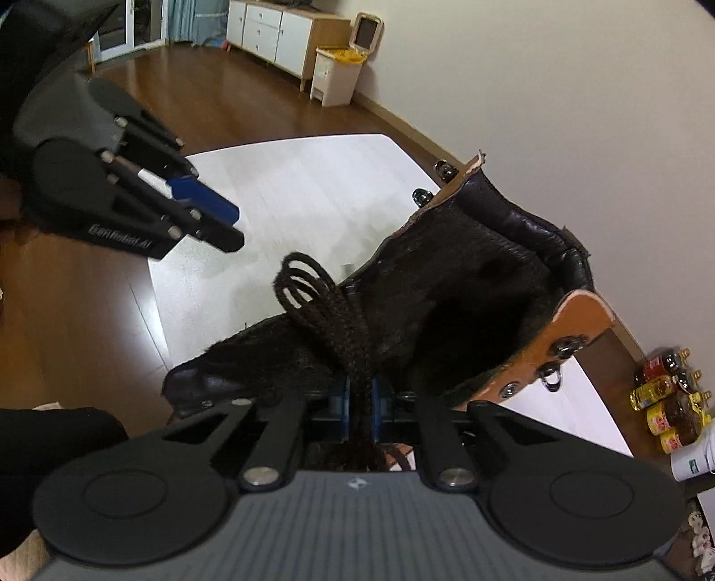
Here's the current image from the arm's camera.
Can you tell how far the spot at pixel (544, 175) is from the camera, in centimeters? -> 131.5 cm
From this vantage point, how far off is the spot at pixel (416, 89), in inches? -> 62.4 in
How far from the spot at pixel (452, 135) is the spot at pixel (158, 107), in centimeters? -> 180.3 cm
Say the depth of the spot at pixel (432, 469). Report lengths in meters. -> 0.058 m
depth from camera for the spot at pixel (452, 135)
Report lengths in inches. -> 62.6 in
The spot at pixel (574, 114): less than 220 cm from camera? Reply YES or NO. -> YES
